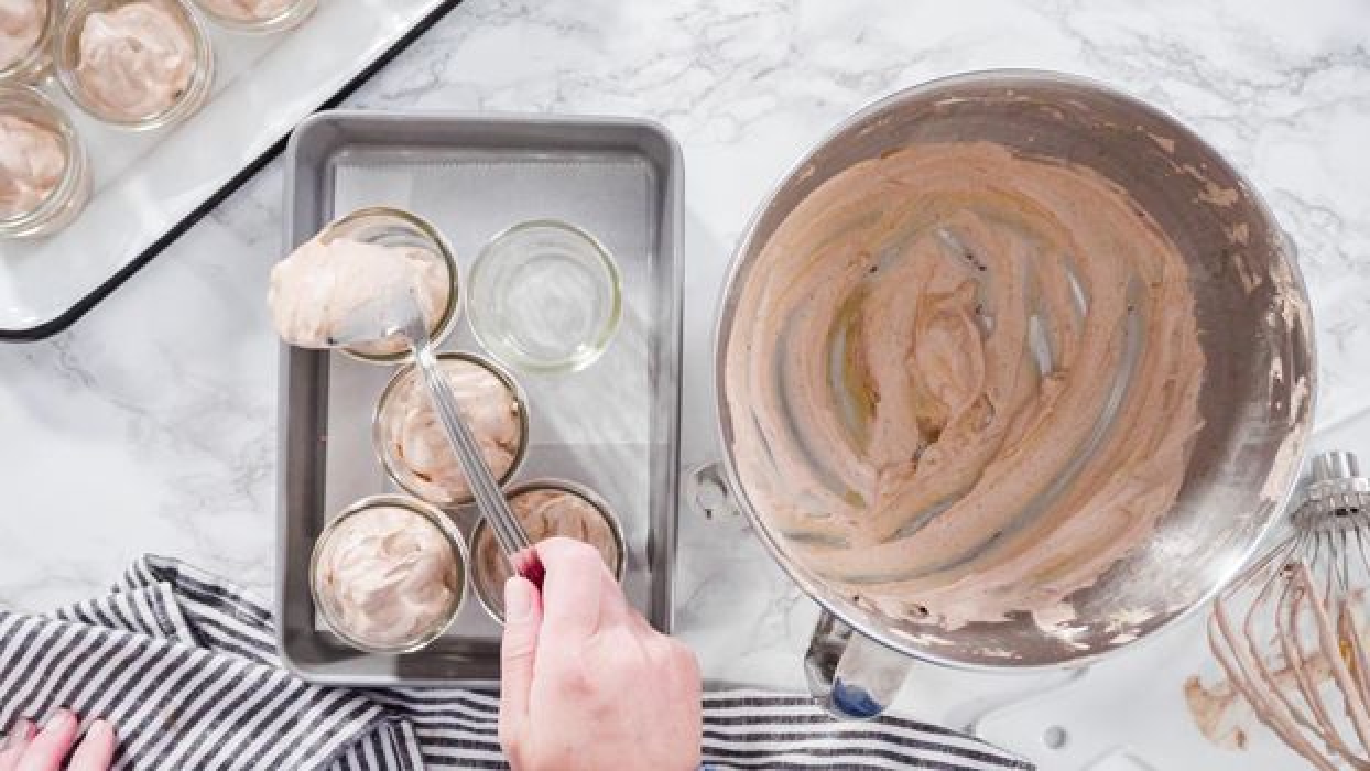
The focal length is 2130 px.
The stainless steel baking tray — how wide is it in reality? -> About 179 mm
How far should the jaws open to grab the glass jar at [496, 560]? -> About 64 mm
Taking depth into account, what's the distance between the stainless steel baking tray at [564, 408] and the glass jar at [496, 560]? -> About 73 mm
The large stainless steel mixing bowl — how wide is it in reality? -> About 222 mm
